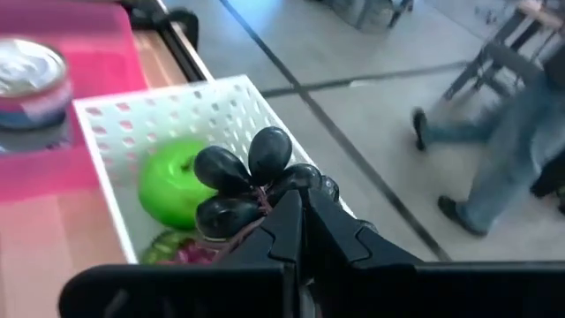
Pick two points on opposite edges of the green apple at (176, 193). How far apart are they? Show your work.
Real size: about 8.0 cm
Edge pixels: (166, 142), (184, 230)
Apparent size = sqrt((184 - 166)^2 + (230 - 142)^2) = 90 px
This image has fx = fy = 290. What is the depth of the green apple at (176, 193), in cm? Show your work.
Depth = focal length * real size / apparent size = 290 * 8.0 / 90 = 25.8 cm
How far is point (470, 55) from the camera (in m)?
3.48
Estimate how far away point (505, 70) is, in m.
2.49
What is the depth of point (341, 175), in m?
1.59
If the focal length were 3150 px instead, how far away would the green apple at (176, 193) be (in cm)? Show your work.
Depth = focal length * real size / apparent size = 3150 * 8.0 / 90 = 280.0 cm
